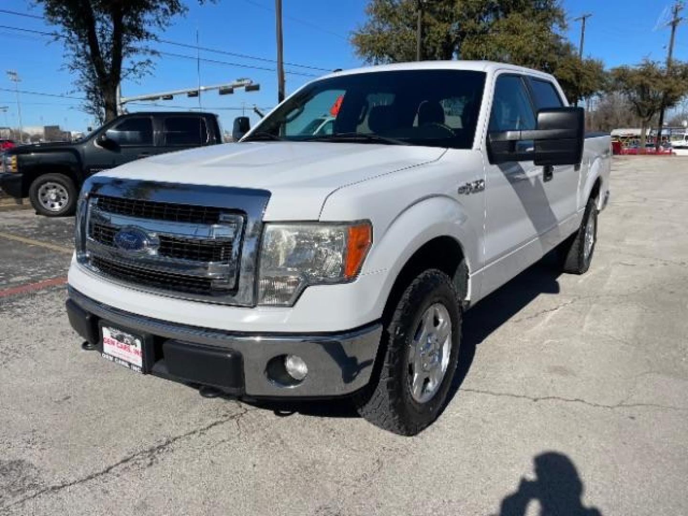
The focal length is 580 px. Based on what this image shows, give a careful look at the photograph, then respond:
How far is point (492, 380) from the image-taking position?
3572mm

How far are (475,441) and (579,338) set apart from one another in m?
1.78

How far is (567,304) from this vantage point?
5148mm

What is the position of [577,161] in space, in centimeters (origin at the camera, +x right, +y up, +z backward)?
(132, 55, -329)

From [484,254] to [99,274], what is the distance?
2.11 meters

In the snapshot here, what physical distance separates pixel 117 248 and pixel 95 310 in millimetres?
323

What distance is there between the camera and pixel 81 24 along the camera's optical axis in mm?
13789

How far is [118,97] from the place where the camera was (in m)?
19.5

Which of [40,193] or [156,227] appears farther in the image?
[40,193]

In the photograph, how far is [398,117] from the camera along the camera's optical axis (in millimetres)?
3662

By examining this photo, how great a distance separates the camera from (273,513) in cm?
237

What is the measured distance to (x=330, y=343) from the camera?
7.54 ft

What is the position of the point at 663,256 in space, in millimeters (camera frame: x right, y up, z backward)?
(3941, 21, -7191)

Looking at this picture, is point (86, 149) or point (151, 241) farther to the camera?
point (86, 149)

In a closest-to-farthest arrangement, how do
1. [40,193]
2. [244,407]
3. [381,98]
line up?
[244,407] < [381,98] < [40,193]

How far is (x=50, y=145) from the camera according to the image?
10.2m

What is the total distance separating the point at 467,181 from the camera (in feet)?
10.4

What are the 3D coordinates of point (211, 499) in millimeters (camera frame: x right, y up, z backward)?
(-558, -1016, -2455)

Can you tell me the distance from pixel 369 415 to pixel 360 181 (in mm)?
1105

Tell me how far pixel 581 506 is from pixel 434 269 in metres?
1.22

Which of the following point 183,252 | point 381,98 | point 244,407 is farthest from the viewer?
point 381,98

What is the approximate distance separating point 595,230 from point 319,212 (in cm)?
522

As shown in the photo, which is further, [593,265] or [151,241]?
[593,265]
